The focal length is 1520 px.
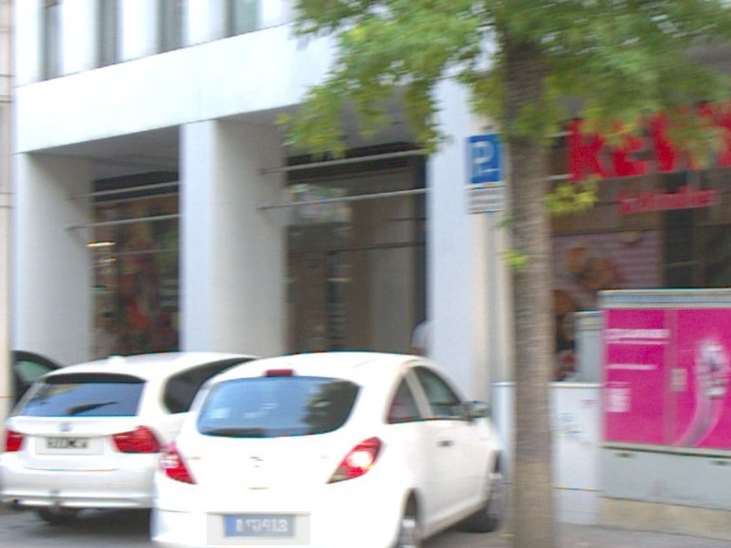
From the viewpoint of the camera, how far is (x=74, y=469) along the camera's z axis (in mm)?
12488

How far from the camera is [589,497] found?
12365 mm

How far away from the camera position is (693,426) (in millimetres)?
11593

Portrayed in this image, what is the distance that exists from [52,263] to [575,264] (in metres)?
7.05

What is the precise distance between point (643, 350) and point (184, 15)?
8.80 metres

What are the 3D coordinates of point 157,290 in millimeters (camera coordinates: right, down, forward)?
(-3298, 254, 24223)

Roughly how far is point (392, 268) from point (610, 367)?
12.7 m

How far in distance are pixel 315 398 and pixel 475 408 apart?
2.27m

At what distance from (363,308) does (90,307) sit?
507cm

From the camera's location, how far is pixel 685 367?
11652mm

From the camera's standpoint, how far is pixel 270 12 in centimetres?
1652

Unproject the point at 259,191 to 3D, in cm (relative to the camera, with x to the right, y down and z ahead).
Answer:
(-121, -90, 1758)

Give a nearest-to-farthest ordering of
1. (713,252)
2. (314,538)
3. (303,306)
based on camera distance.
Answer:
(314,538) → (713,252) → (303,306)

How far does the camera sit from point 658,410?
38.8 ft

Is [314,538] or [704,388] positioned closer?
[314,538]

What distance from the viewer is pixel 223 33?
17353 millimetres

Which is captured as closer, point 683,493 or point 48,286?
point 683,493

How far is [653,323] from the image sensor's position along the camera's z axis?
11.9m

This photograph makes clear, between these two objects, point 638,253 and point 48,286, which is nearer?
point 638,253

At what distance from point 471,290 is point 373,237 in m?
10.0

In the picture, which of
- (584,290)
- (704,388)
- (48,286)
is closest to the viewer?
(704,388)

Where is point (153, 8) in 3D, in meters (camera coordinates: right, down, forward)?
(-2.54, -3.04, 18.38)

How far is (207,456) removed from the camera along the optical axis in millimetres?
9771
